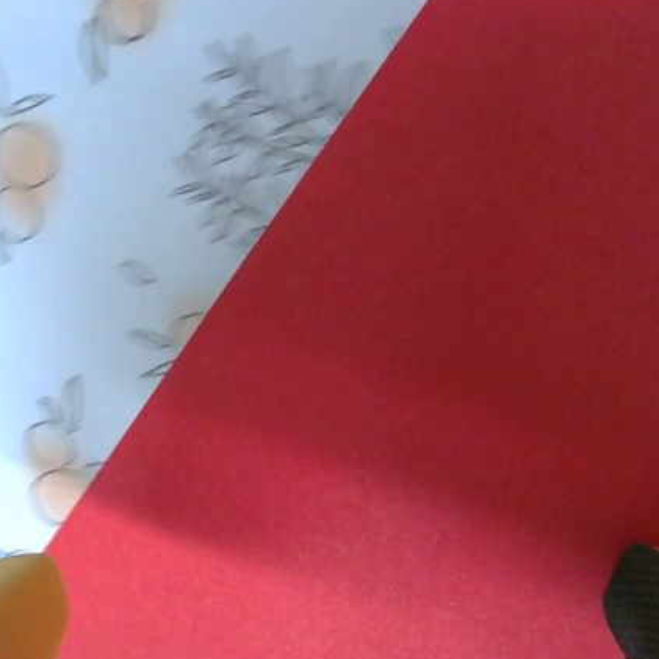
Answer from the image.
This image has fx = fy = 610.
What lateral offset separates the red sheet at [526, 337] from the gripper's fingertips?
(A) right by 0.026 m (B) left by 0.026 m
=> (A) right by 0.026 m
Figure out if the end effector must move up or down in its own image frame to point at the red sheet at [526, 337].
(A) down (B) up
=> (B) up
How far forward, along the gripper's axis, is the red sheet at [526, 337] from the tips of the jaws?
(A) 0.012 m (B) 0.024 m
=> (A) 0.012 m
